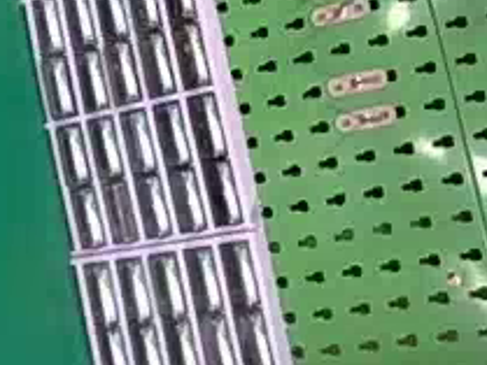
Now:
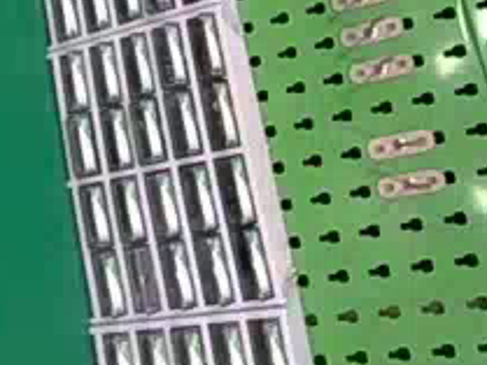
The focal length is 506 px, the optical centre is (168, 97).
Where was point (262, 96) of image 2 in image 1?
[228, 41]
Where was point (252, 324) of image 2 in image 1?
[224, 247]
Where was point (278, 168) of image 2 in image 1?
[244, 109]
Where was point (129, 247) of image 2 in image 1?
[107, 183]
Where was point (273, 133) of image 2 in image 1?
[239, 76]
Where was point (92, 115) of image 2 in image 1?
[67, 58]
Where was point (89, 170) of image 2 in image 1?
[66, 112]
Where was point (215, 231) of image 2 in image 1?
[189, 165]
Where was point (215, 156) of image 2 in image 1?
[188, 95]
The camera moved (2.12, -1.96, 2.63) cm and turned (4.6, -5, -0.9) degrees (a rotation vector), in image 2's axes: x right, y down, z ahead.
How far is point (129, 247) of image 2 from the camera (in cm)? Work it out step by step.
Same point in image 1: (107, 183)
Lens distortion: small
Without the rotation = (107, 183) rotated by (-4.6, 5, 0.9) degrees = (149, 224)
Shift in y = 224 - 247 = -23 px
Pixels from centre = 224 - 97 = 127 px
Depth = (focal length · move down - pixels from centre · move ahead) / shift = (506 · (-1.96) - 127 · 2.63) / (-23) = (-991.76 - 334.01) / (-23) = -1325.77 / (-23) = 57.6 cm
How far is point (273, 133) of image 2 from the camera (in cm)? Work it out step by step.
Same point in image 1: (239, 76)
Lens distortion: small
Without the rotation = (239, 76) rotated by (-4.6, 5, 0.9) degrees = (285, 118)
Shift in y = 118 - 133 = -15 px
Pixels from centre = 118 - 97 = 21 px
Depth = (focal length · move down - pixels from centre · move ahead) / shift = (506 · (-1.96) - 21 · 2.63) / (-15) = (-991.76 - 55.23) / (-15) = -1046.99 / (-15) = 69.8 cm
